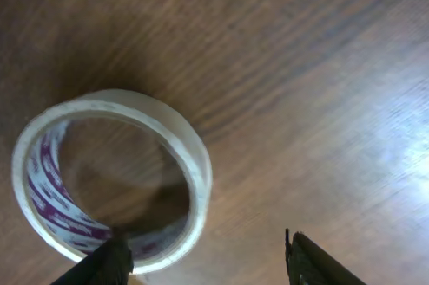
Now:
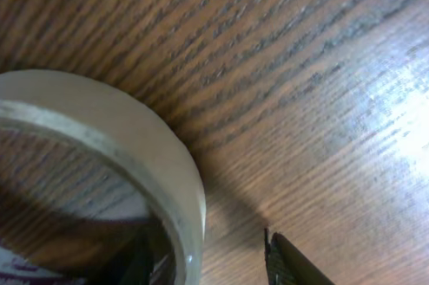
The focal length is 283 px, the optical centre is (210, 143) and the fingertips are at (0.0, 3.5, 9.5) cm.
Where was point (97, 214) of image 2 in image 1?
[141, 183]
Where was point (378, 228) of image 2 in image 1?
[327, 199]
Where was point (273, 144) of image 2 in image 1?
[253, 138]
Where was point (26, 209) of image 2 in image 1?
[94, 178]
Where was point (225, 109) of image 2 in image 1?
[223, 115]
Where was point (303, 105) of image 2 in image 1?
[270, 114]
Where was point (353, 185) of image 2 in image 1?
[306, 167]
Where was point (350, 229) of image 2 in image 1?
[308, 199]
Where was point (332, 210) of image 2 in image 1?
[294, 185]
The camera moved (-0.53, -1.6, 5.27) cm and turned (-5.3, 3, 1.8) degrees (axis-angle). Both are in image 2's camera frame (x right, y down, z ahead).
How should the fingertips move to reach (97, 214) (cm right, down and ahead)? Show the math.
Same point in image 1: (141, 183)
Lens distortion: small
With the camera's turn undone = (141, 183) rotated by (5.3, -3, -1.8) degrees = (127, 159)
Disparity in y = 159 - 214 = -55 px
Pixels from centre = 159 - 143 = 16 px
Depth = (focal length * move down - pixels from centre * move ahead) / disparity = (283 * (-1.6) - 16 * 5.27) / (-55) = (-452.8 - 84.32) / (-55) = -537.12 / (-55) = 9.8 cm
Right of the camera = (x - centre x) * depth / focal length = (97 - 210) * 9.8 / 283 = -3.9 cm
Down from the camera = (y - centre y) * depth / focal length = (214 - 143) * 9.8 / 283 = 2.5 cm
From the fingertips = (right, down, depth) - fingertips = (-3.9, 2.5, 9.8) - (0.0, 3.5, 9.5) = (-3.9, -1.0, 0.3) cm
Between the fingers? maybe
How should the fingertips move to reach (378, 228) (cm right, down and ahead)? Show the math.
Same point in image 1: (327, 199)
Lens distortion: small
With the camera's turn undone = (327, 199) rotated by (5.3, -3, -1.8) degrees = (310, 168)
Disparity in x = 310 - 378 = -68 px
Pixels from centre = 310 - 210 = 100 px
Depth = (focal length * move right - pixels from centre * move ahead) / disparity = (283 * (-0.53) - 100 * 5.27) / (-68) = (-149.99 - 527) / (-68) = -676.99 / (-68) = 10.0 cm
Right of the camera = (x - centre x) * depth / focal length = (378 - 210) * 10.0 / 283 = 5.9 cm
Down from the camera = (y - centre y) * depth / focal length = (228 - 143) * 10.0 / 283 = 3.0 cm
From the fingertips = (right, down, depth) - fingertips = (5.9, 3.0, 10.0) - (0.0, 3.5, 9.5) = (5.9, -0.5, 0.5) cm
Between the fingers? no
